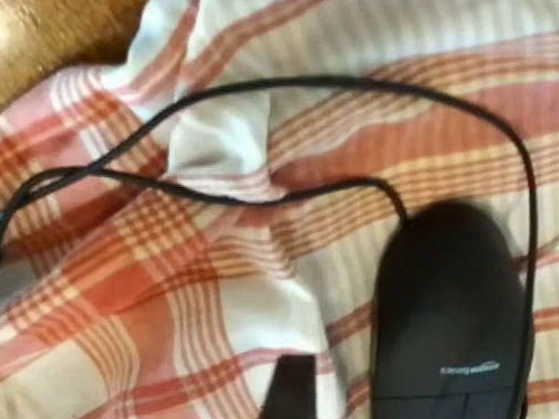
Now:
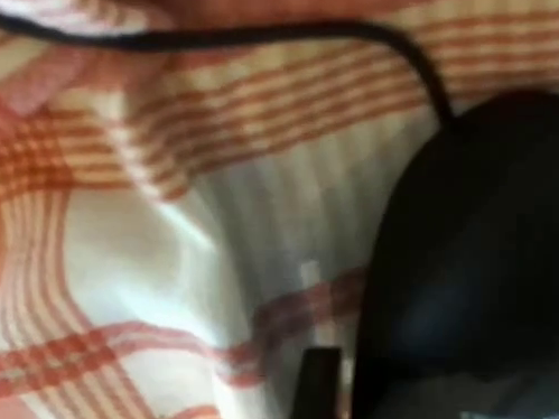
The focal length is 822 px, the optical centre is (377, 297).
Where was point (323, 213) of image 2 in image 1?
[347, 274]
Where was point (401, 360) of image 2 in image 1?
[404, 345]
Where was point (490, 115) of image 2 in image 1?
[427, 216]
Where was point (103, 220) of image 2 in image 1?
[241, 293]
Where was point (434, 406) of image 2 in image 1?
[423, 369]
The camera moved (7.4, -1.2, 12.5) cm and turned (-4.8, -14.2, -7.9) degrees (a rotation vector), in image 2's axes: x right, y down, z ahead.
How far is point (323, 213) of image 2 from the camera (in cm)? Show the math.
Same point in image 1: (347, 274)
Lens distortion: small
With the camera's turn undone = (347, 274) rotated by (4.8, 14.2, 7.9) degrees = (562, 214)
Shift in x = 562 - 323 = 239 px
Pixels from centre = 562 - 377 = 185 px
Depth = (focal length * move right - pixels from centre * move ahead) / shift = (822 * 7.4 - 185 * 12.5) / 239 = (6082.8 - 2312.5) / 239 = 3770.3 / 239 = 15.8 cm
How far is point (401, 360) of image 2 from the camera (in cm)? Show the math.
Same point in image 1: (404, 345)
Lens distortion: small
With the camera's turn undone = (404, 345) rotated by (4.8, 14.2, 7.9) degrees = (611, 294)
Shift in x = 611 - 401 = 210 px
Pixels from centre = 611 - 377 = 234 px
Depth = (focal length * move right - pixels from centre * move ahead) / shift = (822 * 7.4 - 234 * 12.5) / 210 = (6082.8 - 2925) / 210 = 3157.8 / 210 = 15.0 cm
